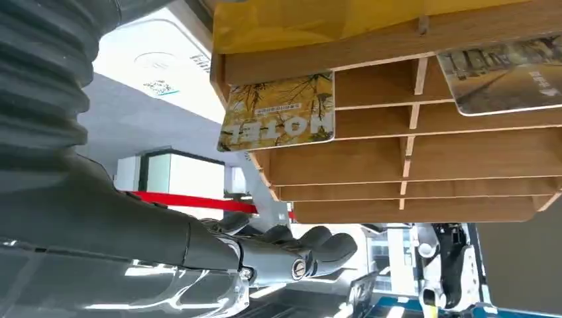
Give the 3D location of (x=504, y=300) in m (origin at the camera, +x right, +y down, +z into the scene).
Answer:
(0.218, 0.136, 0.278)

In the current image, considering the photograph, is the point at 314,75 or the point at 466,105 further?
the point at 314,75

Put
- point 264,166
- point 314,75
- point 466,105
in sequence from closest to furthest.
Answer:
point 466,105, point 314,75, point 264,166

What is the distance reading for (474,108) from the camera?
3.93 inches

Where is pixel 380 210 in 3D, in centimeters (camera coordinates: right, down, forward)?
(8.9, 4.4, 25.6)

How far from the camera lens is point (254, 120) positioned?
137 mm

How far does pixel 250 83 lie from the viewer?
0.148 meters

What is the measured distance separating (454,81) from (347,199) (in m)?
0.143

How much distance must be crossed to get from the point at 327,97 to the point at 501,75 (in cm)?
6.6

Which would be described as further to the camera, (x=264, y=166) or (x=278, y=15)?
(x=264, y=166)

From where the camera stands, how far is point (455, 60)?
11.8 centimetres

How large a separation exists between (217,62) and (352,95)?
0.241 ft

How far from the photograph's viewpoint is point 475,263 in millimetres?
1846

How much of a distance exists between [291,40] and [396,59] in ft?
0.166

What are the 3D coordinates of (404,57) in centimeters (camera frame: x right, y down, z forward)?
(5.5, -4.6, 12.6)

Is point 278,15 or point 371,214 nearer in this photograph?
point 278,15

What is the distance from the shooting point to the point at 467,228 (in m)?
1.973

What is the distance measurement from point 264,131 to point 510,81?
0.319ft

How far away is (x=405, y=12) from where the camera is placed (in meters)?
0.125

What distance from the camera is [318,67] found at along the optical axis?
13.7 centimetres

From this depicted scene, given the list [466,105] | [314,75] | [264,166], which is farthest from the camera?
[264,166]

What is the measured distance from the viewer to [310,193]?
248 mm
